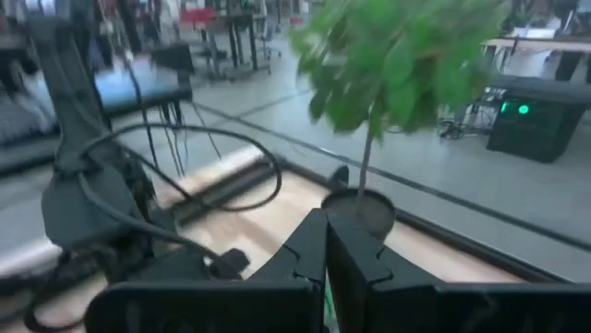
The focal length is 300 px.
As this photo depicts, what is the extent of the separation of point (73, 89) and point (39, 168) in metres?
0.665

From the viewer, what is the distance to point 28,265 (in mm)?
521

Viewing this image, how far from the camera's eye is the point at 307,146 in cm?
291.8

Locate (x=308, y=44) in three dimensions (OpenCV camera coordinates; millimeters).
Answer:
(14, -141, 342)

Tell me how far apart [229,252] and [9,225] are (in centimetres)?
233.4

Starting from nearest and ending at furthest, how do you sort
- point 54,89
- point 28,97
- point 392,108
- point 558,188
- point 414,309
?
point 414,309, point 392,108, point 54,89, point 28,97, point 558,188

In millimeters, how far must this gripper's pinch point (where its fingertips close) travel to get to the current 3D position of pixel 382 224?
374

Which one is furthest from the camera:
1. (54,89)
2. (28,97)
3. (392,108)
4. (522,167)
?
(522,167)

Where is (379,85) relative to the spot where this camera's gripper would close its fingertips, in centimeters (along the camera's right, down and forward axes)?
(6.5, -9.4, 16.4)

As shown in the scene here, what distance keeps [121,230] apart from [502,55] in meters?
3.255

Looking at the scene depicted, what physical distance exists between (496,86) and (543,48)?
1.294ft

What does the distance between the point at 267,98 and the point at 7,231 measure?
2.963 metres

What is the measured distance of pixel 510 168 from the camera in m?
2.422

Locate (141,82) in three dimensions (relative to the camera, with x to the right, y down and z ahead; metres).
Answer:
(-0.517, -0.285, 0.994)

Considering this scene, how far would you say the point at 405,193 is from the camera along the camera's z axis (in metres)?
2.218

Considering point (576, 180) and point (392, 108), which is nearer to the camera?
point (392, 108)

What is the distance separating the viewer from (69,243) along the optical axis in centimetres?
22.2

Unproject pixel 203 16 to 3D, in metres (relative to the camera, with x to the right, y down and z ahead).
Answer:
(-1.492, -2.435, 4.774)

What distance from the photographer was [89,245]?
23.4 cm

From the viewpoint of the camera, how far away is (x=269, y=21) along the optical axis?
16.953 ft

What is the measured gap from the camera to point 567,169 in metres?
2.367

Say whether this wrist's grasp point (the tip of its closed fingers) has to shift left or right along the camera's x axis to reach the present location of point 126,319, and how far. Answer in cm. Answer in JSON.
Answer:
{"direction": "left", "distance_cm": 3.1}

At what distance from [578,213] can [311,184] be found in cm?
217.6

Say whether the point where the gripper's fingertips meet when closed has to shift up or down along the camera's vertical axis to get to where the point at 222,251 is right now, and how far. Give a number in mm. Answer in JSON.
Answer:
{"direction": "down", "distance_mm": 133}

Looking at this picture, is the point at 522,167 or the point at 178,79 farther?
the point at 522,167

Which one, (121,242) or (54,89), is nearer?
(121,242)

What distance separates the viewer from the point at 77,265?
1.649ft
